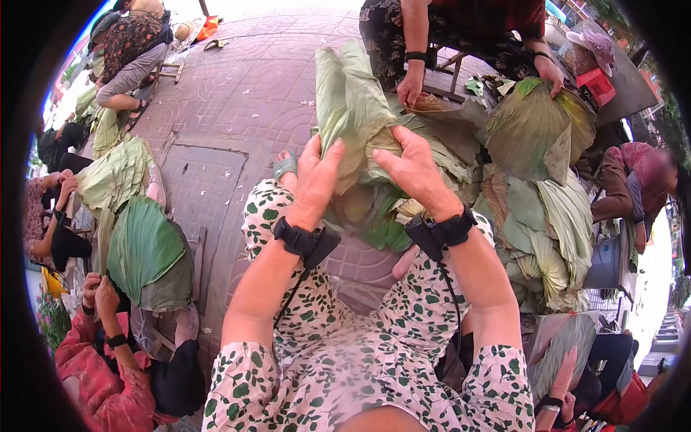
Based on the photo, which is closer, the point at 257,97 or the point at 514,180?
the point at 514,180

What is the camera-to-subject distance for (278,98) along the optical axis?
0.805 m

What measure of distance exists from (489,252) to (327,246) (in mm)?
229

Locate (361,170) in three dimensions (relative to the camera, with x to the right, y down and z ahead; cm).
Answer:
(-0.1, -8.1, 31.8)

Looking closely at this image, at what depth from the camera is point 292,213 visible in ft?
0.918

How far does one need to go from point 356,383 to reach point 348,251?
492mm

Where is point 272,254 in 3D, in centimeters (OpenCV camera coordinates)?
(-11.8, 3.7, 27.5)

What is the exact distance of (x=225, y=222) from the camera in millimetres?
688

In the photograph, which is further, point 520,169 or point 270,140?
point 270,140

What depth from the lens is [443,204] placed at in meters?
0.253

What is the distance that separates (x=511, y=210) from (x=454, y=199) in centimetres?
56.0

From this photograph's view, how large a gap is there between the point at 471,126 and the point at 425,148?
21.68 inches

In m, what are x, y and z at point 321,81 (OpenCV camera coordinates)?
(-0.065, -0.237, 0.303)

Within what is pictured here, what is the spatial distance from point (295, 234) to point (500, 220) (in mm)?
709

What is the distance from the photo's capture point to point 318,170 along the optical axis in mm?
275

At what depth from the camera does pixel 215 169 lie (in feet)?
2.339

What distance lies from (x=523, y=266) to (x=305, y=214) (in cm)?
70.2

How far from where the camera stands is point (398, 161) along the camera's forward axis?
0.850 feet

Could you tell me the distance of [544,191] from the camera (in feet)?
1.817

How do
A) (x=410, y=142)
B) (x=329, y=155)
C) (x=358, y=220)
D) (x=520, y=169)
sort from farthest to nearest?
1. (x=520, y=169)
2. (x=358, y=220)
3. (x=329, y=155)
4. (x=410, y=142)

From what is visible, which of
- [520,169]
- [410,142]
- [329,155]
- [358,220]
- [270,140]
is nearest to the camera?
[410,142]

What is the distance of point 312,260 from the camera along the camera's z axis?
327mm
